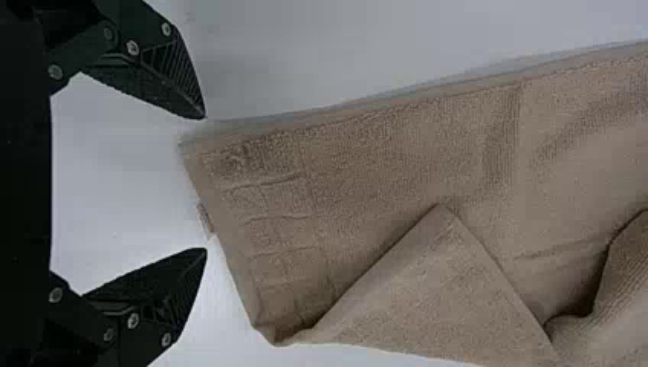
**Which of the point at (404, 277) and the point at (68, 61) is at the front, depth-wise?**
the point at (68, 61)

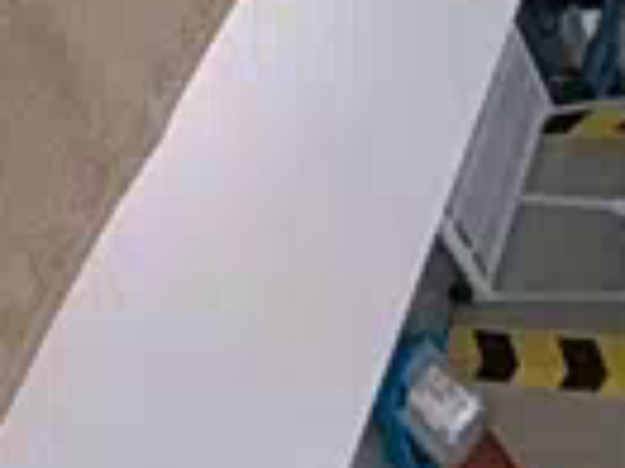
**Which of the point at (551, 11) and the point at (551, 379) is at the front, depth-wise?**
the point at (551, 379)

